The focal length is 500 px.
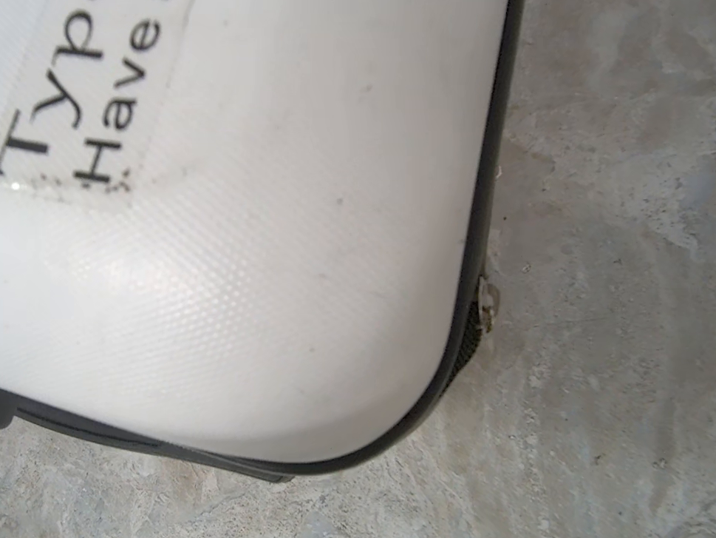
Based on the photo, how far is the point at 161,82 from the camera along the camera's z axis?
83 mm

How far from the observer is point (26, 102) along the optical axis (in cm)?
8.4

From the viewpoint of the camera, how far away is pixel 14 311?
0.08m

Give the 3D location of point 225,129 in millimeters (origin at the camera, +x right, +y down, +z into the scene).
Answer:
(-22, -21, 80)

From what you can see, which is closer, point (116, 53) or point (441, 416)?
point (116, 53)

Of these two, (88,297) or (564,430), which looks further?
(564,430)

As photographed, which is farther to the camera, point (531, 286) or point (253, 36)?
point (531, 286)

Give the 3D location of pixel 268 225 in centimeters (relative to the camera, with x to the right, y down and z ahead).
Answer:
(-1.5, -0.6, 7.9)

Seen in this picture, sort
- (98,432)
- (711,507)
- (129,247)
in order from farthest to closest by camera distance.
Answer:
1. (711,507)
2. (98,432)
3. (129,247)

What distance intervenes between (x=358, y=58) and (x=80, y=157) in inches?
1.99

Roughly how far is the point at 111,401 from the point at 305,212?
46 millimetres

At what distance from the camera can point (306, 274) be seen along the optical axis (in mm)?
80

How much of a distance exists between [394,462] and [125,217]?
213mm

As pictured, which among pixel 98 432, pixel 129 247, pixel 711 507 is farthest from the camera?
pixel 711 507

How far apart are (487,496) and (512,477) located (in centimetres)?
1.4

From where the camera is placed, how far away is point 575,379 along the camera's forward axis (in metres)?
0.26

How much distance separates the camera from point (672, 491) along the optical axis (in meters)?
0.24

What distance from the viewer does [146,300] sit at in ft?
0.25

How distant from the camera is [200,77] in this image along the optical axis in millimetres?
83

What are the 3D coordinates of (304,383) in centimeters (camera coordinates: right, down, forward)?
(-0.9, 1.8, 8.2)

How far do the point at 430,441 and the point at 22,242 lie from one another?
220mm

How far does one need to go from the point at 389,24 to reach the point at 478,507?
217mm

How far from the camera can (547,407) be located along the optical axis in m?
0.26
